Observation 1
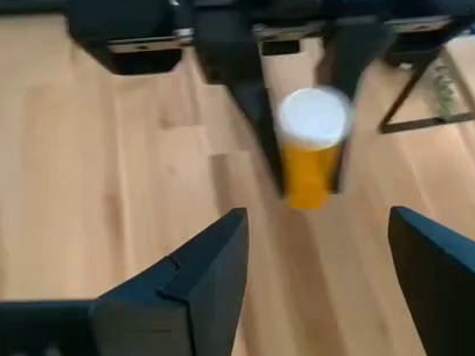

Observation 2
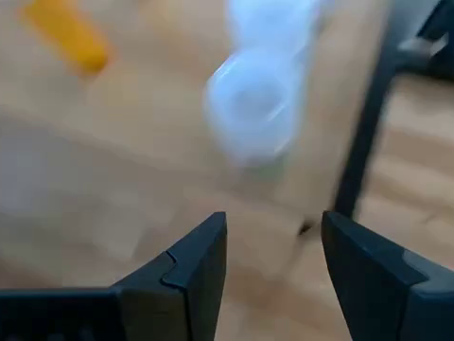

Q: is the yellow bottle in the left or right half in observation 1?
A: right
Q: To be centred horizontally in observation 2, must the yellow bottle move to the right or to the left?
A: right
